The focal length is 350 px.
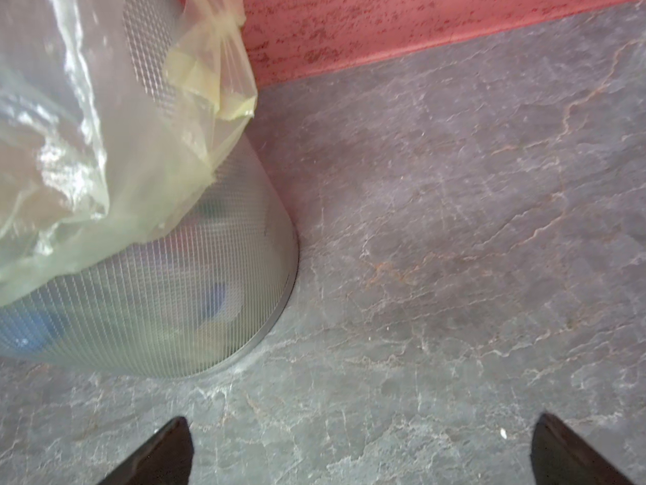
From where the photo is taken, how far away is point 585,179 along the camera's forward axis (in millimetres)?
313

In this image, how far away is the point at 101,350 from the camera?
0.240m

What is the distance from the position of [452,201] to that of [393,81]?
0.195 meters

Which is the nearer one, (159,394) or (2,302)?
(2,302)

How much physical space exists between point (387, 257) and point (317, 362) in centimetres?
11.3

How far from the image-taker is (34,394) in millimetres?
389

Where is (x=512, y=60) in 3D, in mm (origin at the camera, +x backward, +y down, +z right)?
(-406, -210, 235)

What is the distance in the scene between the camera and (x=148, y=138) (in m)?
0.129

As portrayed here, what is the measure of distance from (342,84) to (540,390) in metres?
0.404

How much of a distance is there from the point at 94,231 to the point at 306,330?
22.5cm

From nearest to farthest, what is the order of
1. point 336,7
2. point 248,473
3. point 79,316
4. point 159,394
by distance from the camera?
1. point 79,316
2. point 248,473
3. point 159,394
4. point 336,7

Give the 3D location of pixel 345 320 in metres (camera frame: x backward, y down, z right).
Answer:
(-0.324, 0.067, 0.022)

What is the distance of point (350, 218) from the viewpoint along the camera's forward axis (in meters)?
0.373

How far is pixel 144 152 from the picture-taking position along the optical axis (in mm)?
131

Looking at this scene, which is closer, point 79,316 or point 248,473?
point 79,316

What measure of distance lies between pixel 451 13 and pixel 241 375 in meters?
0.483

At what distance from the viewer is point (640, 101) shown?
33.1 centimetres

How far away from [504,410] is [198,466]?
0.826 ft

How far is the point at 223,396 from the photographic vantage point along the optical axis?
0.326 m

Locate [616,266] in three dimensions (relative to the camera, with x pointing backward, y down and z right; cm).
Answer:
(-27.1, 1.9, 24.8)

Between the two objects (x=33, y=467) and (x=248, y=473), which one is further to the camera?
(x=33, y=467)

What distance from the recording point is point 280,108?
1.607 feet

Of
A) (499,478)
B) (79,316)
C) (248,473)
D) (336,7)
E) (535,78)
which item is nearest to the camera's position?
(79,316)
